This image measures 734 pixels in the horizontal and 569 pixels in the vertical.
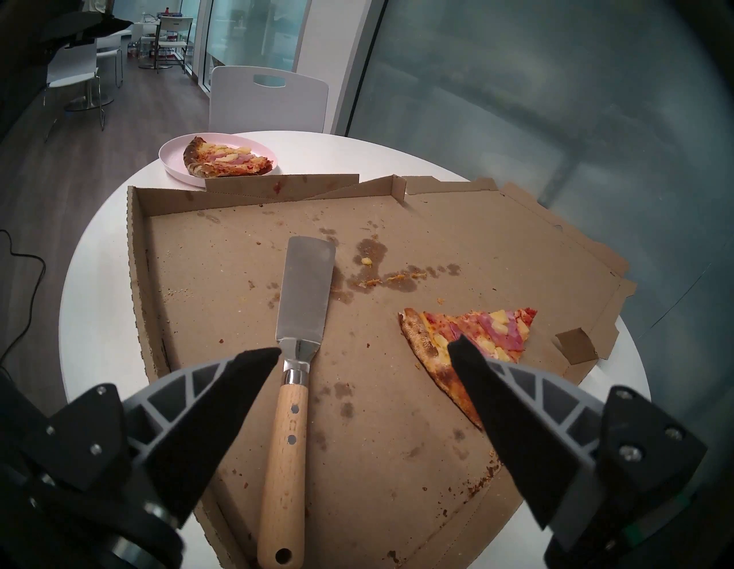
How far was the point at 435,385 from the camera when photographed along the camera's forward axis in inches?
10.13

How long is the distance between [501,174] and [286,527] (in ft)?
3.12

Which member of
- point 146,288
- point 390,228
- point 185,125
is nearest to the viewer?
point 146,288

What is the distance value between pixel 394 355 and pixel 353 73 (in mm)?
1263

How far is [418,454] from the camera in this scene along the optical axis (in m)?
0.21

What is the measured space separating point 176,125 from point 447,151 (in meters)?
2.47

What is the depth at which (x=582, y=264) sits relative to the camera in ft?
1.84

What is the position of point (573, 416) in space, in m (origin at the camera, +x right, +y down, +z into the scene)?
(0.053, 0.035, 0.061)

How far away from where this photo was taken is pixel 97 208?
1263 mm

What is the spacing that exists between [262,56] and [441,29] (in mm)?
1883

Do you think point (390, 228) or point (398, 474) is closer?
point (398, 474)

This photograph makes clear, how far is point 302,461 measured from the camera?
0.17m

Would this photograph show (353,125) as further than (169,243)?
Yes

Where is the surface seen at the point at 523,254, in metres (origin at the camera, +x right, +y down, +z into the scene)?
(0.309, -0.047, 0.517)

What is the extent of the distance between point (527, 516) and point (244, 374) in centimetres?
26.8

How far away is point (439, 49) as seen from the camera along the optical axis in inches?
33.38

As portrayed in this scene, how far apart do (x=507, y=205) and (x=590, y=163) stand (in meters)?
0.24

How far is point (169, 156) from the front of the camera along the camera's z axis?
1.353ft

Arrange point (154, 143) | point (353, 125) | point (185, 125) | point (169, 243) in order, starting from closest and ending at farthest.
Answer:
point (169, 243), point (353, 125), point (154, 143), point (185, 125)

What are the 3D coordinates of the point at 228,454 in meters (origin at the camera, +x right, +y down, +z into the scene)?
(-0.090, 0.118, 0.170)

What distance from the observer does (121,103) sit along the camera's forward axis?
2.31 metres

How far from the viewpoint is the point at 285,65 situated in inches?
70.14

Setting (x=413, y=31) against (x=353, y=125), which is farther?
(x=353, y=125)
